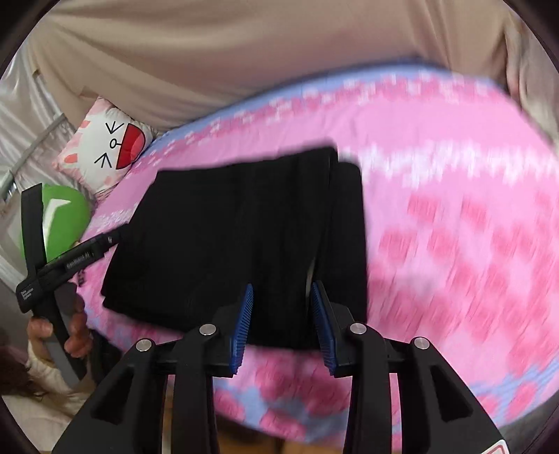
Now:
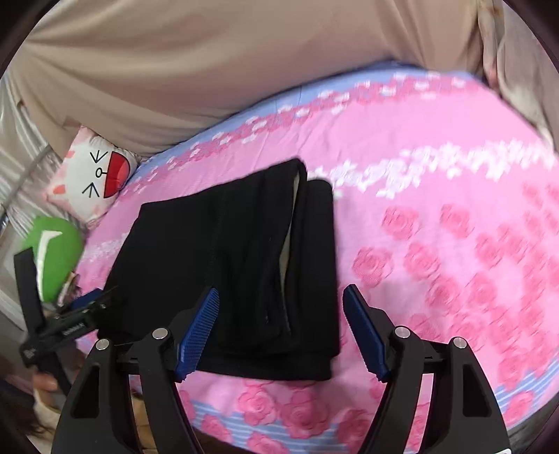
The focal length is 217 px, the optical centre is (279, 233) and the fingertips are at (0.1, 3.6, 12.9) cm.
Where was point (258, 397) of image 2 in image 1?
[277, 371]
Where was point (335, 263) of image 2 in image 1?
[365, 239]
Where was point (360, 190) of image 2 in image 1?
[387, 178]
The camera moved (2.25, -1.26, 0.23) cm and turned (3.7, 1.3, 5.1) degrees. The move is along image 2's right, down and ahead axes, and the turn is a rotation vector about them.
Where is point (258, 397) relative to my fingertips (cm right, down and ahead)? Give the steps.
In image 1: (277, 371)
Lens distortion: too large to triangulate
Depth by eye ≈ 13.5 cm
Right of the camera ≈ -1.6 cm
Down from the camera ≈ 13.1 cm
From the fingertips = (right, down, depth) - fingertips = (-1.6, 13.1, 13.5) - (0.1, 3.6, 12.9) = (-1.7, 9.5, 0.6) cm
Between the fingers? no
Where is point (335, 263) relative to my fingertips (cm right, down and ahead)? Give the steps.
In image 1: (365, 239)
Lens distortion: too large to triangulate
Depth by eye ≈ 17.8 cm
Right of the camera ≈ 4.8 cm
Down from the camera ≈ 2.5 cm
From the fingertips = (right, down, depth) - fingertips = (4.8, 2.5, 17.8) - (0.1, 3.6, 12.9) = (4.7, -1.1, 4.9) cm
Between the fingers? no
